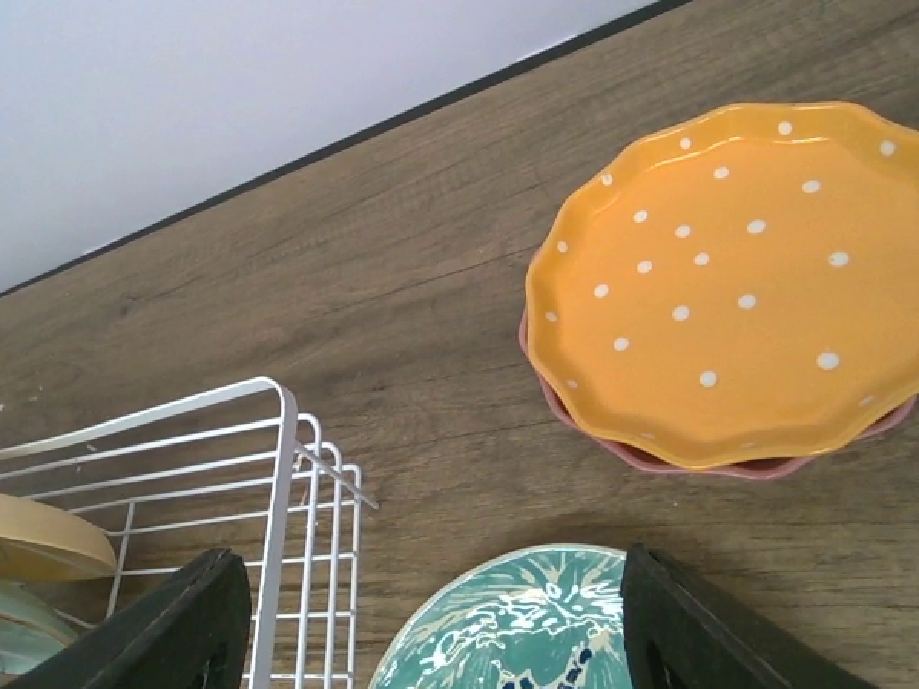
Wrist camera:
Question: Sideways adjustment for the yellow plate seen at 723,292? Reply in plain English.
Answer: Best guess: 0.141 meters to the right.

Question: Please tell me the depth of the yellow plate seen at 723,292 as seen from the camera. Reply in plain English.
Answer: Its depth is about 0.290 meters.

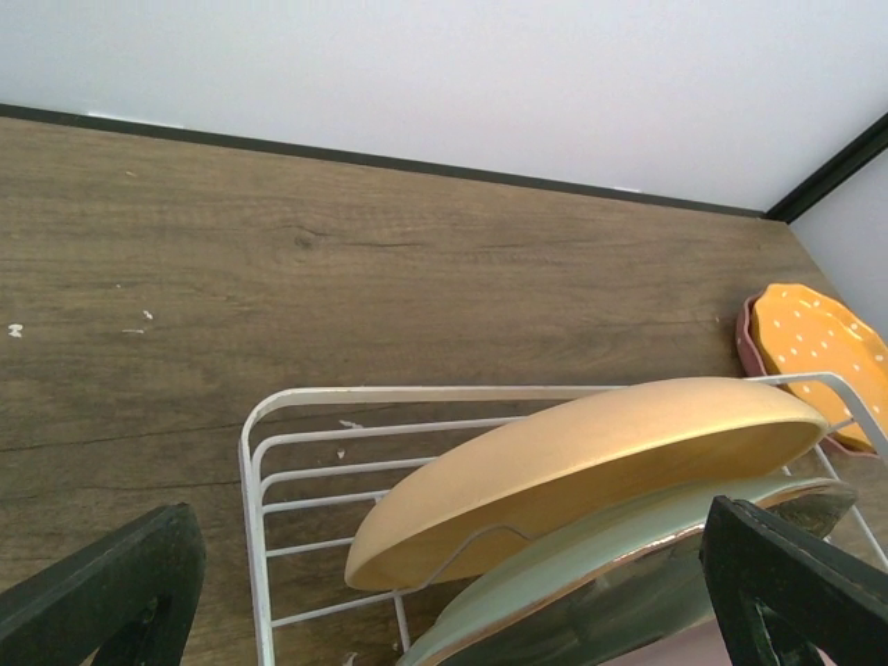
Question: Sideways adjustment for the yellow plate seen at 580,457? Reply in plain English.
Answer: Best guess: 0.035 meters to the right.

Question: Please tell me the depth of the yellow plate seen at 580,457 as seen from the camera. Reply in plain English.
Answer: Its depth is about 0.146 meters.

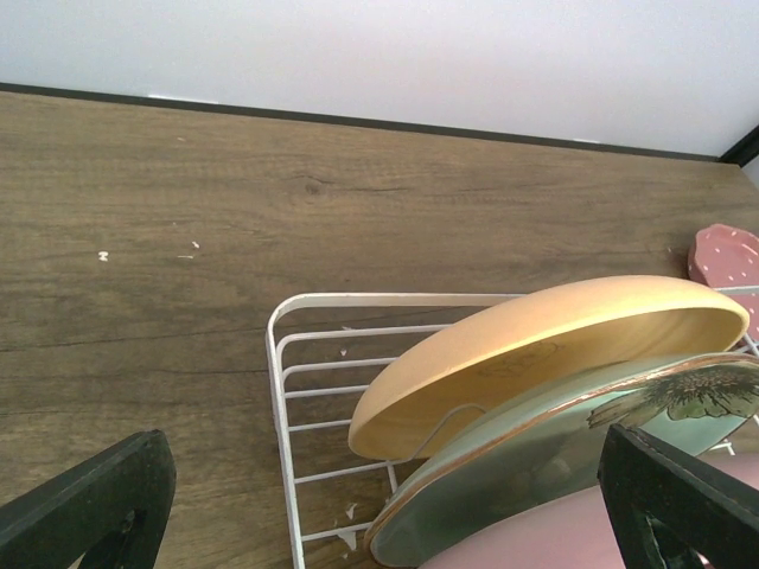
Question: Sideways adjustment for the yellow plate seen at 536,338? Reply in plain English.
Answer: Best guess: 0.050 meters to the right.

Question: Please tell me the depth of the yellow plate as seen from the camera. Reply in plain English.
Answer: Its depth is about 0.156 meters.

